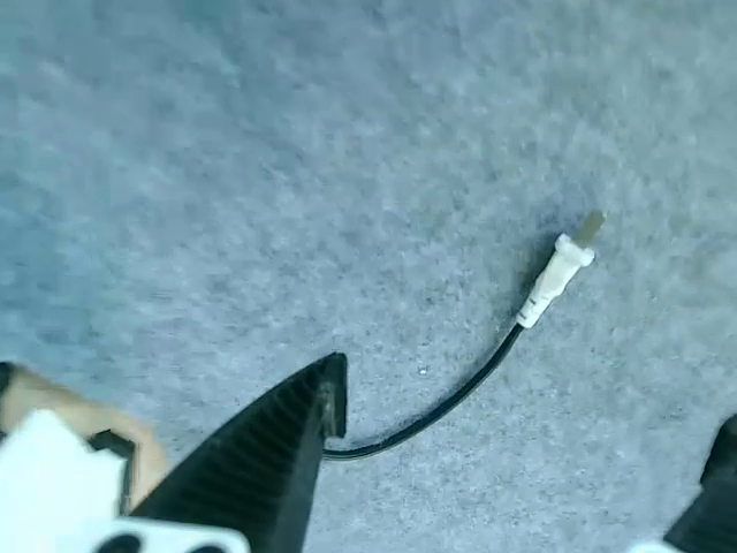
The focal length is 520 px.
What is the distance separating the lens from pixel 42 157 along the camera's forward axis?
0.17 meters

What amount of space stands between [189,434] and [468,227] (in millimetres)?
141

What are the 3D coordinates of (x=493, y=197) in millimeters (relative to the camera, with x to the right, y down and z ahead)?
(44, -32, 209)

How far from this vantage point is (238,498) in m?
0.09

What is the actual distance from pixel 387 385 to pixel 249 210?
93mm

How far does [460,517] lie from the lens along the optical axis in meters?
0.25

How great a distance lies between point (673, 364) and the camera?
0.25 metres

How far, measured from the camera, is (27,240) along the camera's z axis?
0.18m

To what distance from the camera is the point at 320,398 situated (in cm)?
11.2

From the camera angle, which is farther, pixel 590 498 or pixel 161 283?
pixel 590 498

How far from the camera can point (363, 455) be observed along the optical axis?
0.23m

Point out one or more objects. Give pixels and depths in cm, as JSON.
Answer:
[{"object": "loose plug", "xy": [559, 267], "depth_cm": 21.0}]

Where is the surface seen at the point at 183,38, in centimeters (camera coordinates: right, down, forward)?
(-6.6, -7.9, 17.3)

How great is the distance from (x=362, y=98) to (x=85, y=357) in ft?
0.46

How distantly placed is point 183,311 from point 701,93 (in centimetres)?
22.7

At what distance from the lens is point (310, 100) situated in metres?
0.18

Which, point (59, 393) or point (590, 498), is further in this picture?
point (590, 498)

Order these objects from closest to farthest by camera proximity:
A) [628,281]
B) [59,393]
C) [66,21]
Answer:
1. [66,21]
2. [59,393]
3. [628,281]
